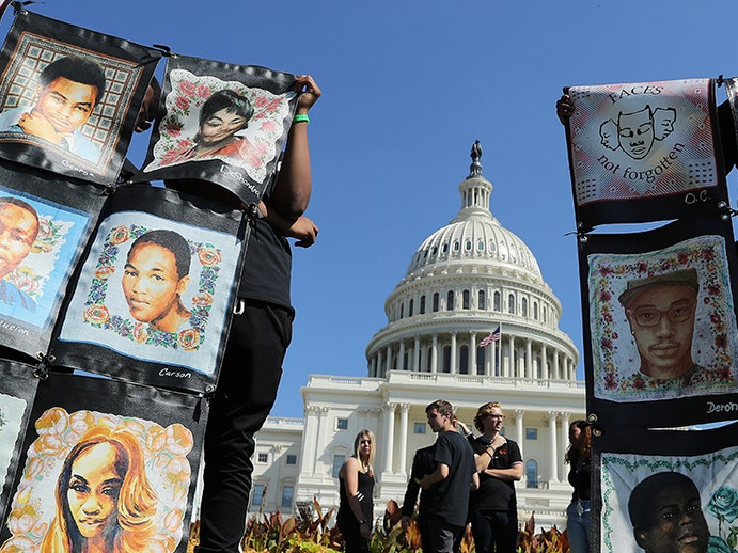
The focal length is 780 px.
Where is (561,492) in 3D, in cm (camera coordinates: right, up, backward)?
(1416, -1594, -5572)

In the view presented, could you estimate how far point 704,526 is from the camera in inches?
113

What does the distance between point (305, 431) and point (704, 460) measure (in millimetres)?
64441

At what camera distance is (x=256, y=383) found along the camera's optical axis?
3.32m

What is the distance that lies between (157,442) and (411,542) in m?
8.42

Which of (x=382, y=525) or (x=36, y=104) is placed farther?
(x=382, y=525)

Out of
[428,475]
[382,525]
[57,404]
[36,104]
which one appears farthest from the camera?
[382,525]

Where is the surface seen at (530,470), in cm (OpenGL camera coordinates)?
(1366, -1642, -6436)

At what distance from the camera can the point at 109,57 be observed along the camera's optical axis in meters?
3.77

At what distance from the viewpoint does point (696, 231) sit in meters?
3.40

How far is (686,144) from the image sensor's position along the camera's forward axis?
3659 millimetres

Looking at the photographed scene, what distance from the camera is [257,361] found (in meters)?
3.32

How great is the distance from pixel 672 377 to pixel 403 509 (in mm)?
5499

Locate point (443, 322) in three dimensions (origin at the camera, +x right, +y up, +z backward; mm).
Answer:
(7244, -4482, -74340)

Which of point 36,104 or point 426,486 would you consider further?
point 426,486

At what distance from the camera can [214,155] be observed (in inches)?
140

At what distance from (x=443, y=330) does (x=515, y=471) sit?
67135mm

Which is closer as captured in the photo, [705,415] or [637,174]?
[705,415]

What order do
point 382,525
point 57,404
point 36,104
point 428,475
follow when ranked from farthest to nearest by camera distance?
point 382,525, point 428,475, point 36,104, point 57,404

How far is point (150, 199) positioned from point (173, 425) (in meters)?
0.97

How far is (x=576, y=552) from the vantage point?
6.59m

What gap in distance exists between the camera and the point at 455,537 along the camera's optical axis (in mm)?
7135

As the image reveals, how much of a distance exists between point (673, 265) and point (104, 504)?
253 centimetres
